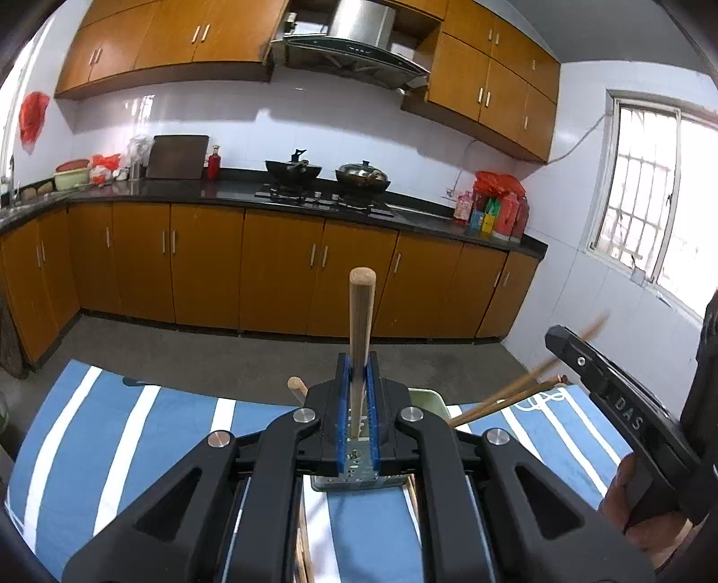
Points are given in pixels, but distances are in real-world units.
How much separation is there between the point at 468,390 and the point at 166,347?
66.92 inches

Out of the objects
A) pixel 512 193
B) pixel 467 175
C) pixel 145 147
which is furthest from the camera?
pixel 467 175

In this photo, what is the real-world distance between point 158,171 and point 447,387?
221.2 cm

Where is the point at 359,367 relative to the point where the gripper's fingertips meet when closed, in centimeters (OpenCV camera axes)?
(0.1, -0.3, -2.0)

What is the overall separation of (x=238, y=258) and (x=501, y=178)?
1.929 m

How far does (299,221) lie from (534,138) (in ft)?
5.728

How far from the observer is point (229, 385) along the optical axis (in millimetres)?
1129

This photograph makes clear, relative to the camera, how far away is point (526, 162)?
179.9 centimetres

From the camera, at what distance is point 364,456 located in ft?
0.799

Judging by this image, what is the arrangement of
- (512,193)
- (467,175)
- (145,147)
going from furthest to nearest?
(467,175) → (512,193) → (145,147)

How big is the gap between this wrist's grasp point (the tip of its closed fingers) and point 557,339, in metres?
0.139

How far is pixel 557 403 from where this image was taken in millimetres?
514

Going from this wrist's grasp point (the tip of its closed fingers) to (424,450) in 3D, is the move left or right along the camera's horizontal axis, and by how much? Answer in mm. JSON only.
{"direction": "right", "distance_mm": 17}

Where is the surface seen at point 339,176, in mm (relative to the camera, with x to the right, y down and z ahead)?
(-100, -634, 1441)

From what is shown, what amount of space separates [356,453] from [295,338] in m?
1.395

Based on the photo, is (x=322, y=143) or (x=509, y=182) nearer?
(x=322, y=143)

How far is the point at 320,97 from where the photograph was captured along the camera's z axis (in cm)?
143.5

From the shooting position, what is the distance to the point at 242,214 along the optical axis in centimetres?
114.7

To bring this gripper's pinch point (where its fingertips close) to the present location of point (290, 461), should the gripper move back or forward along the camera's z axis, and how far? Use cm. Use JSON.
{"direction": "back", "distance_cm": 7.4}

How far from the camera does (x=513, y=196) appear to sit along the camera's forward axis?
165.5 cm

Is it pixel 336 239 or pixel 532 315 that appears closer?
pixel 336 239

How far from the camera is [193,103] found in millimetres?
1233

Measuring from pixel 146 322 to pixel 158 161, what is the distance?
1015 millimetres

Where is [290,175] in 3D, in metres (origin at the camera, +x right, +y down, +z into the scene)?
(-0.340, -0.586, 1.285)

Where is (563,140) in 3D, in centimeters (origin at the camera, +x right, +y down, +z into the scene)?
(152.6, -112.3, 140.1)

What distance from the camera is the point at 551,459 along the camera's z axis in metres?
0.357

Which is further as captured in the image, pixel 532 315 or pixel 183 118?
pixel 532 315
